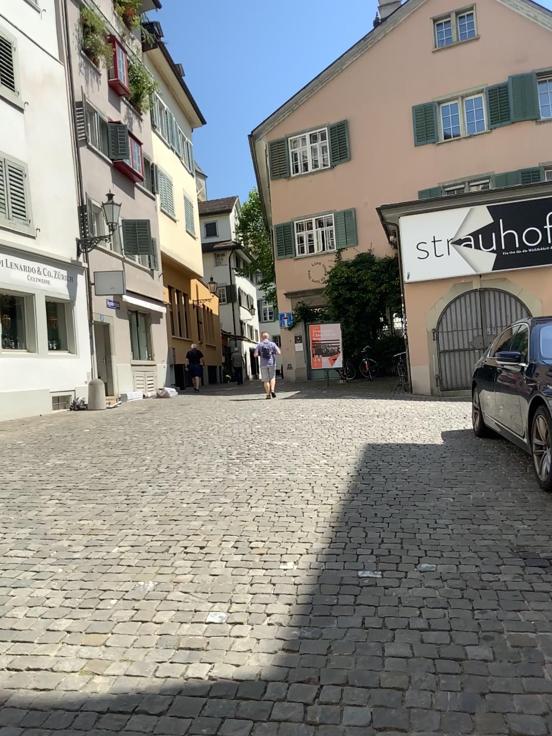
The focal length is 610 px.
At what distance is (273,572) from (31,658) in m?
1.26

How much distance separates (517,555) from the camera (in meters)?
3.41

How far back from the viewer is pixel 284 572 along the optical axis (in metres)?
3.31

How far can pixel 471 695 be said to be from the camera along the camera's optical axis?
215cm

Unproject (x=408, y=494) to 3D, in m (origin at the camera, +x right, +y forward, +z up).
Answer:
(1.02, 4.77, -1.00)

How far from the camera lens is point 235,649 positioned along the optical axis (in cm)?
252

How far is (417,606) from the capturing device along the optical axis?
9.28 feet

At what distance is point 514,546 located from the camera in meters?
3.55

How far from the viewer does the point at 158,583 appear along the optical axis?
127 inches

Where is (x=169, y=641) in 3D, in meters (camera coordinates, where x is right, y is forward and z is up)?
(-0.46, 2.61, -1.17)

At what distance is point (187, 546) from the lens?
12.5 feet

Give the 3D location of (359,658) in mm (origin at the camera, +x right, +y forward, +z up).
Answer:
(324, 2416, -1152)

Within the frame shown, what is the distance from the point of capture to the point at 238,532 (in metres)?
4.07

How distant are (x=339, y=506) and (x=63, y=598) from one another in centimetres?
212
